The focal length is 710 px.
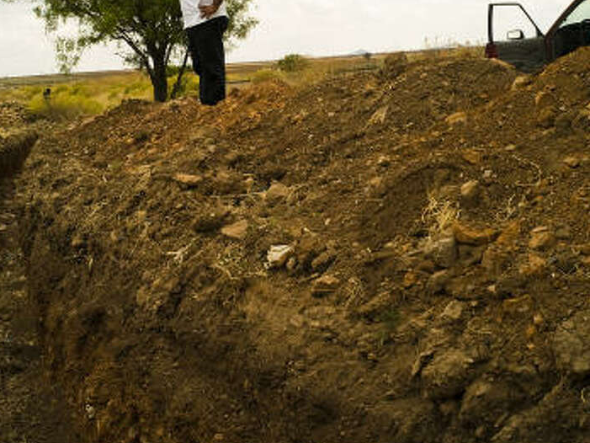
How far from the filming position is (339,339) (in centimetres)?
314

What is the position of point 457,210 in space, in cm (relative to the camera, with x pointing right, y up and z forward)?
(82, 5, 357)

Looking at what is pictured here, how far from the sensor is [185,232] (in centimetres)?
457

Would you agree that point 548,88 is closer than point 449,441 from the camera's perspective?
No

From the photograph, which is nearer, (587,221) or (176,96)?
(587,221)

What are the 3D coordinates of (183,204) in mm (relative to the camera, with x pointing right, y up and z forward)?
(-767, 119, 4892)

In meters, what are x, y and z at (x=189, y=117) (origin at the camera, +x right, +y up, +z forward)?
(-1.16, 1.15, 7.82)

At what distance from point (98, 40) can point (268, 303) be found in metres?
17.8

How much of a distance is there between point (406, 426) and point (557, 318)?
2.26 ft

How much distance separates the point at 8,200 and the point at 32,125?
11.2 m

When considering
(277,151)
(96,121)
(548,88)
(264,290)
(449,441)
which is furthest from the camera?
(96,121)

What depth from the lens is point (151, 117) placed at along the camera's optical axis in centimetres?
880

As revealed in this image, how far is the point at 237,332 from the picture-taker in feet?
11.8

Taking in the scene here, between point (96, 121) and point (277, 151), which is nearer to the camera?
point (277, 151)

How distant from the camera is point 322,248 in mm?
3733

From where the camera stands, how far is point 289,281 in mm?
3654

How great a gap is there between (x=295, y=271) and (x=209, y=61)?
394 centimetres

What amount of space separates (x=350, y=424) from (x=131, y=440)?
1.78 meters

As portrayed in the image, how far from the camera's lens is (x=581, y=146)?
374 centimetres

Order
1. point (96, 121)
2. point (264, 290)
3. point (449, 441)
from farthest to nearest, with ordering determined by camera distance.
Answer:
point (96, 121), point (264, 290), point (449, 441)

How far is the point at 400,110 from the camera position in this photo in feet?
17.4

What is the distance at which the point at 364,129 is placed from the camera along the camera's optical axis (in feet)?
17.5

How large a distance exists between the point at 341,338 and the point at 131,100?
27.6ft
